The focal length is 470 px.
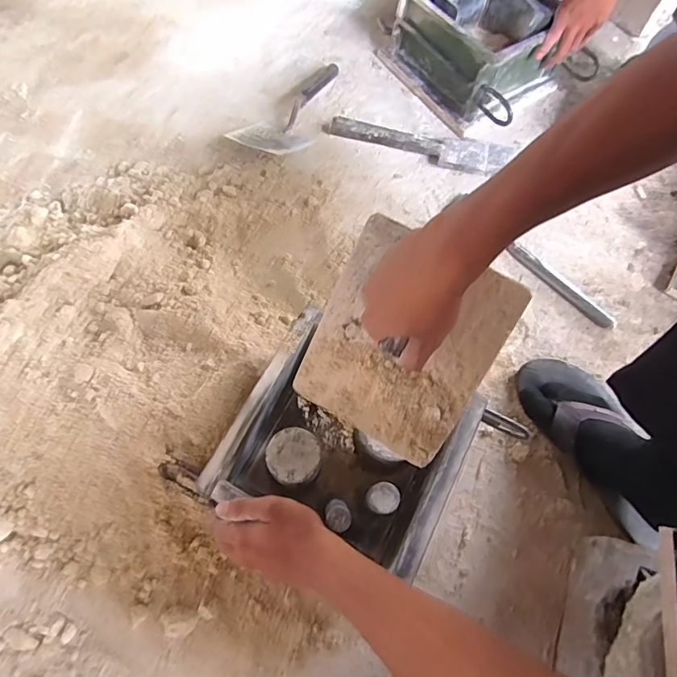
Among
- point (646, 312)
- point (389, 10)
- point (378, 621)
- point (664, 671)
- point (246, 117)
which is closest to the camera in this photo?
point (378, 621)

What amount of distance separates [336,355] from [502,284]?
0.585ft

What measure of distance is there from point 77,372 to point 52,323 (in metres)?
0.093

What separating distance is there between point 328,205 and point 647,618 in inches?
25.71

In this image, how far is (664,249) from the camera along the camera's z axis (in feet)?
2.512

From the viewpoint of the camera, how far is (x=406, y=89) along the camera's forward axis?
2.873 feet

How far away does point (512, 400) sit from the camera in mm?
659

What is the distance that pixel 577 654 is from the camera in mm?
509

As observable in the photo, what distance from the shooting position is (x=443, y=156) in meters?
0.811

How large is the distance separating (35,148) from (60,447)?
1.810ft

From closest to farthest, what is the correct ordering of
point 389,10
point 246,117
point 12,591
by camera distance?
point 12,591, point 246,117, point 389,10

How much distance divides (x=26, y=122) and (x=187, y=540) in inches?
29.64

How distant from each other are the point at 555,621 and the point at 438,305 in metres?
0.463

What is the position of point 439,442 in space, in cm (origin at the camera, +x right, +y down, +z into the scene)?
(10.1, 10.3, 46.7)

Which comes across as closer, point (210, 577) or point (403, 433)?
point (403, 433)

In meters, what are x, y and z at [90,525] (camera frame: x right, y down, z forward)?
(-0.296, 0.223, 0.560)

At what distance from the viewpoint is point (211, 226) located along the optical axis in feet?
2.391

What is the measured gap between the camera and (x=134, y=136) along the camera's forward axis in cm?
79.8

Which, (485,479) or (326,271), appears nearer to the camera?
(485,479)

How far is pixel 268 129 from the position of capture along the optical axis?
2.650 ft

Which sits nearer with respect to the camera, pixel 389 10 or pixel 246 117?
pixel 246 117

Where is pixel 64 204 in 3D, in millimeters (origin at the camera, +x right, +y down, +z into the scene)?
(-432, -211, 737)

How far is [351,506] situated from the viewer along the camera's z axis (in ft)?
1.866
